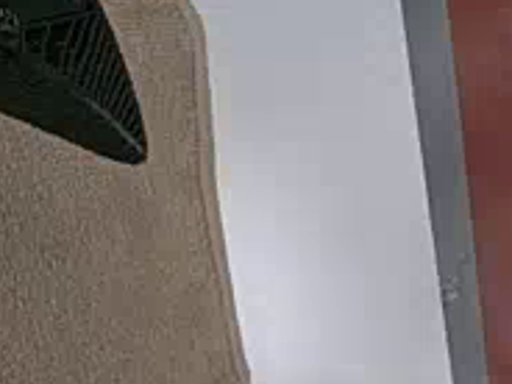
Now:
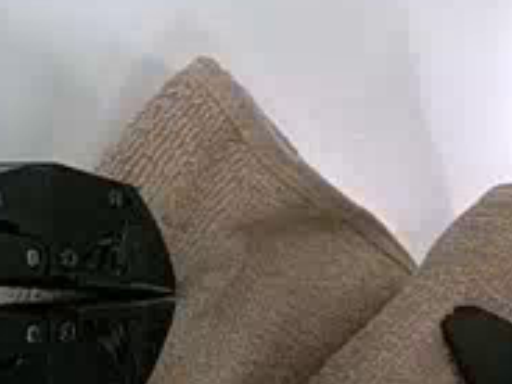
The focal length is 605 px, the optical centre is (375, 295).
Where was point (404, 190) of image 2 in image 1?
[253, 220]
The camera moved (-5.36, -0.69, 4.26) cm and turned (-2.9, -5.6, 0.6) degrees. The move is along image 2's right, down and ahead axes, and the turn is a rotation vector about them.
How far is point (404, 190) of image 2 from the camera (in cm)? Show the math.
Match in image 1: (253, 220)
Lens distortion: small
With the camera's turn undone = (253, 220) rotated by (2.9, 5.6, -0.6) degrees = (312, 191)
Parallax in x = 312 - 404 = -92 px
Pixels from centre = 312 - 375 = -63 px
Depth = (focal length * move right - pixels from centre * move ahead) / parallax = (605 * (-5.36) - (-63) * 4.26) / (-92) = (-3242.8 - (-268.38)) / (-92) = -2974.42 / (-92) = 32.3 cm
